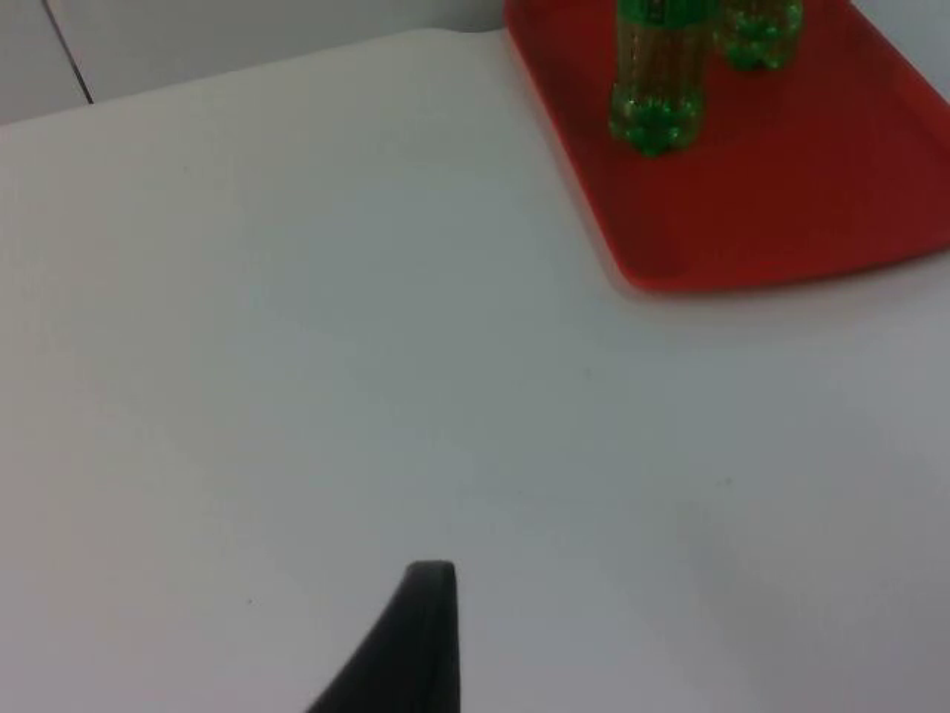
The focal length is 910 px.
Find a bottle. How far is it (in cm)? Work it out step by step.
Pixel: (658, 103)
Edges: (618, 73), (702, 79)
Apparent size = sqrt((702 - 618)^2 + (79 - 73)^2) = 84 px
True size: about 5.4 cm
Depth = focal length * true size / apparent size = 910 * 5.4 / 84 = 58.5 cm
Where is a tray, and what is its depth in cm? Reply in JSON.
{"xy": [812, 177], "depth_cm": 59.5}
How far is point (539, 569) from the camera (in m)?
0.432
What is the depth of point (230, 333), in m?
0.543
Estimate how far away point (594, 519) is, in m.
0.448
